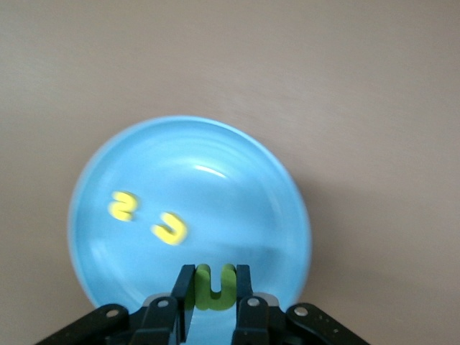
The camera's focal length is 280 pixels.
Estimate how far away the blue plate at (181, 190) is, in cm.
22.8
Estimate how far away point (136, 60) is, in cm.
23.6
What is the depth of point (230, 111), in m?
0.231
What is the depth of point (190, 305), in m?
0.141
